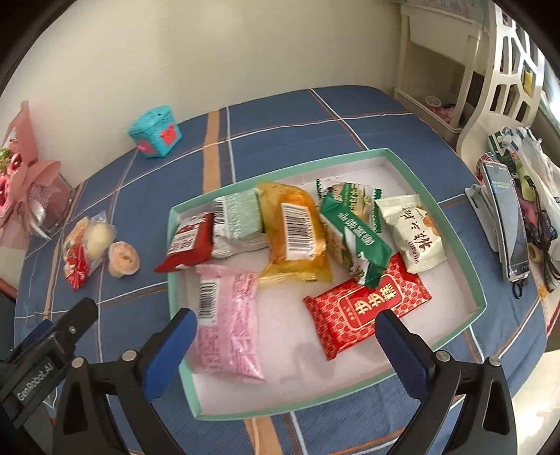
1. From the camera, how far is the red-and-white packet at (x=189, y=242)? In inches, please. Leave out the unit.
7.4
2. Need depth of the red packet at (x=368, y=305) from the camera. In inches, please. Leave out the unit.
6.7
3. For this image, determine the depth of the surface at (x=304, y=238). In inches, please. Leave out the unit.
6.5
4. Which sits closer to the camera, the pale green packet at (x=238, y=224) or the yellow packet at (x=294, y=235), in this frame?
yellow packet
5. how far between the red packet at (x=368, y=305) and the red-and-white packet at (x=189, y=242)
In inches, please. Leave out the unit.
6.7
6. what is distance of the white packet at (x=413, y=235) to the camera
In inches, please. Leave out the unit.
7.2
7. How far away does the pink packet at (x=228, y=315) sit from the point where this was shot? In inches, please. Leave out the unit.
6.2
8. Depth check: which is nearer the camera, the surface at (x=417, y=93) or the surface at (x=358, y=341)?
surface at (x=358, y=341)
